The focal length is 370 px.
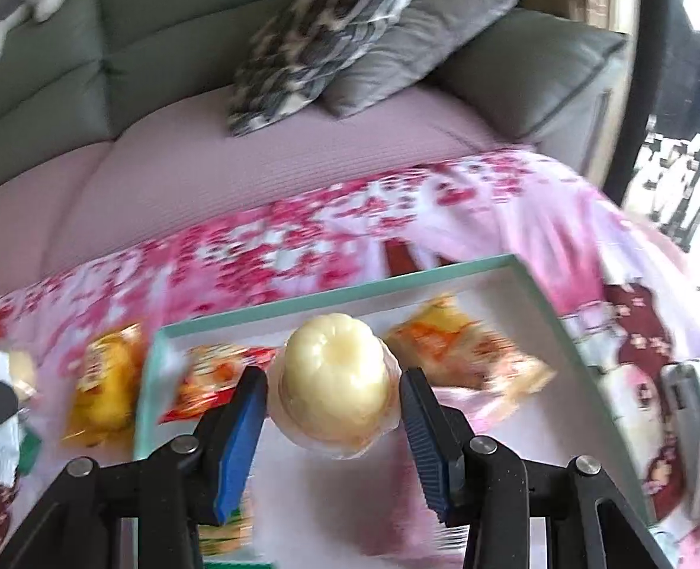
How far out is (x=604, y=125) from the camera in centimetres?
50.4

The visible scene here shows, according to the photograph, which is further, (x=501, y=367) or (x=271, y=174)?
(x=271, y=174)

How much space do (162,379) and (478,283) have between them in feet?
0.839

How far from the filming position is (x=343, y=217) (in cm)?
36.5

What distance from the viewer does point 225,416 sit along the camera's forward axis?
0.085 m

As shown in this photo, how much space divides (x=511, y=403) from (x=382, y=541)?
0.356 ft

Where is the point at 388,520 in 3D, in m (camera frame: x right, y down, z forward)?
(0.024, 0.136, 0.178)

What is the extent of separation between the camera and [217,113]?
1.877 feet

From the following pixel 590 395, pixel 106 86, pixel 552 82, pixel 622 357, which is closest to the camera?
pixel 590 395

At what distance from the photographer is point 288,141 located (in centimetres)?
46.6

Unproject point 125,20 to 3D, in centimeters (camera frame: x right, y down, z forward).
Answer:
(-59.4, -71.8, 64.9)

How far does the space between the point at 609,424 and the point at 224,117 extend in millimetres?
646

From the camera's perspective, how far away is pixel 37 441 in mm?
205

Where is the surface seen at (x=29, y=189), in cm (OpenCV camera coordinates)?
(-75.2, -22.5, 59.0)

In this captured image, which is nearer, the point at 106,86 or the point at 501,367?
the point at 501,367

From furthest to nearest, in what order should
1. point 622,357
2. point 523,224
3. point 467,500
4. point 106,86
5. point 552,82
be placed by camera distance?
point 106,86 → point 552,82 → point 523,224 → point 622,357 → point 467,500

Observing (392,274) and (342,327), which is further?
(392,274)

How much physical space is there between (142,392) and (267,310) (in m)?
0.110

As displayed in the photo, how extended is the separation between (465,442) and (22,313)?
492mm

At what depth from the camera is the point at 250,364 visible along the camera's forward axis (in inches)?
8.08

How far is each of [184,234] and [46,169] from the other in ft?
2.270

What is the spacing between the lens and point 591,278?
0.915 feet

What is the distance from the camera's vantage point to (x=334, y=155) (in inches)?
17.38
